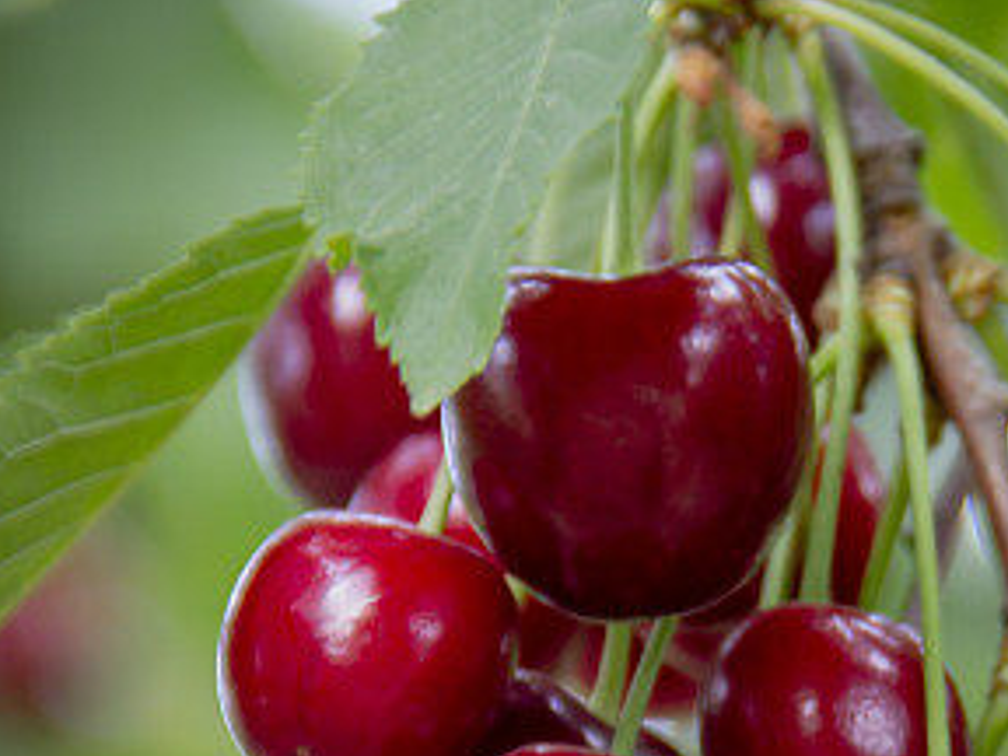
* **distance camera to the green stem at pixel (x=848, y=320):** 8.8 inches
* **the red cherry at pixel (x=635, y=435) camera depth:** 8.0 inches
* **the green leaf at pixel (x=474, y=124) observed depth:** 7.8 inches
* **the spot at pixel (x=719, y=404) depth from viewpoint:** 8.1 inches
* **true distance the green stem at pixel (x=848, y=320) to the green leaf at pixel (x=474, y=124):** 1.4 inches
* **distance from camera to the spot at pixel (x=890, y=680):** 8.5 inches
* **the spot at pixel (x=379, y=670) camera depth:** 8.2 inches
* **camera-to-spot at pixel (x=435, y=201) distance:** 7.7 inches
